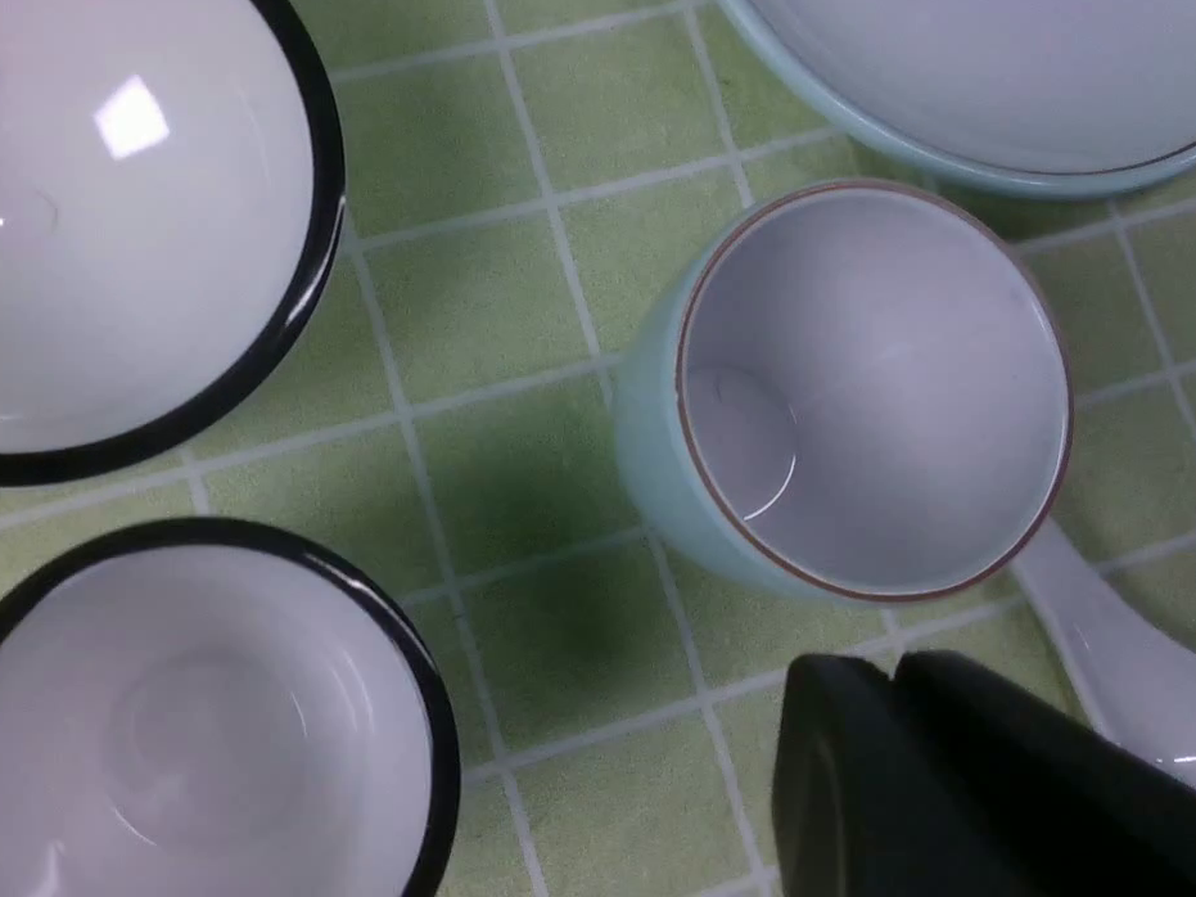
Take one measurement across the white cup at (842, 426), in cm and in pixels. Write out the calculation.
Actual span ≈ 7.1 cm
Edge pixels: (828, 596), (863, 181)
Span in pixels = sqrt((863 - 828)^2 + (596 - 181)^2) = 416 px
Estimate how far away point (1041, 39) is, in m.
0.290
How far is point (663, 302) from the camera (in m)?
0.210
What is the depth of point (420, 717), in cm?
17.4
